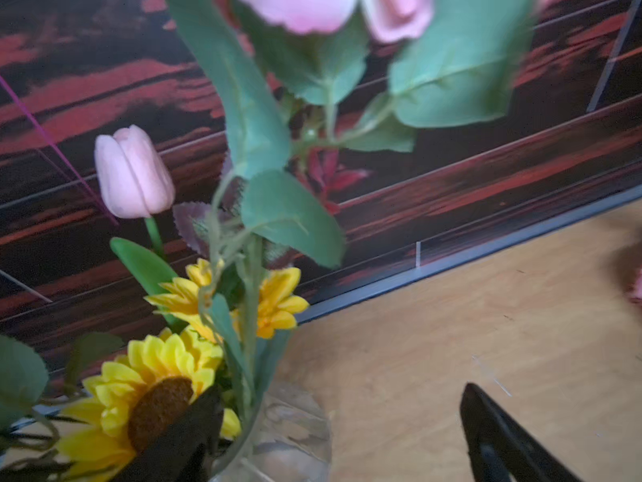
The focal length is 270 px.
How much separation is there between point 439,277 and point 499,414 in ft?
1.12

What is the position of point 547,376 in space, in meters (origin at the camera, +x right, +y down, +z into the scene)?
(0.245, 0.137, 0.275)

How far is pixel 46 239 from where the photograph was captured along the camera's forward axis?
0.28m

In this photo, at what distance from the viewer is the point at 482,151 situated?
31.6 cm

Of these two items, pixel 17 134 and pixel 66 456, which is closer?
pixel 66 456

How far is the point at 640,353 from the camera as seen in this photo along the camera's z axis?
26.5 cm

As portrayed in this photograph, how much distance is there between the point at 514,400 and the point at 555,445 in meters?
0.04

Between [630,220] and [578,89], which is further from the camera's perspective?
[630,220]

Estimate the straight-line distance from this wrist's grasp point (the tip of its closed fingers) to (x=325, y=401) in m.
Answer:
0.26

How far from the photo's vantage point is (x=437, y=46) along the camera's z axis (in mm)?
75

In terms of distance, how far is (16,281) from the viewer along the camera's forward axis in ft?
0.99

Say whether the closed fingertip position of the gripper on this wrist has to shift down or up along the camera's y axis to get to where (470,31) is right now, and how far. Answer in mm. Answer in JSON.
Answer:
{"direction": "up", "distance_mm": 105}

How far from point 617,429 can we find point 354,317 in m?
0.28

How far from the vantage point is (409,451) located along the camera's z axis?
26.6 cm

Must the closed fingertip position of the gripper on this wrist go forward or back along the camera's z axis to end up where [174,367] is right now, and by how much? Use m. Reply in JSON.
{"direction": "forward", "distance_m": 0.055}

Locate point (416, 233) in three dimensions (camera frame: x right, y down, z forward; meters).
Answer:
(0.138, -0.010, 0.380)

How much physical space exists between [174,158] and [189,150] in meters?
0.02

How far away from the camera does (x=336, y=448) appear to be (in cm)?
28.5

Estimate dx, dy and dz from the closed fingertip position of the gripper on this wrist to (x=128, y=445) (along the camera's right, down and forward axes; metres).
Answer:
(-0.099, 0.041, 0.041)

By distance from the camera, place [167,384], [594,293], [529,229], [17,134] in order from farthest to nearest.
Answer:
[529,229]
[594,293]
[17,134]
[167,384]

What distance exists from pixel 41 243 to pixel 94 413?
9.16 inches

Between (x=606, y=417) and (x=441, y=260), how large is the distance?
9.06 inches

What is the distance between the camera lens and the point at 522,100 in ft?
0.93

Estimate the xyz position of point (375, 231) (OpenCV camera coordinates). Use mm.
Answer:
(76, -11, 363)

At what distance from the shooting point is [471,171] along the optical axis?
1.085ft

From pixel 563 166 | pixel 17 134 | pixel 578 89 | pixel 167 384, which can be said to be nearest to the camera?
pixel 167 384

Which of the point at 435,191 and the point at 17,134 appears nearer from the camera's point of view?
the point at 17,134
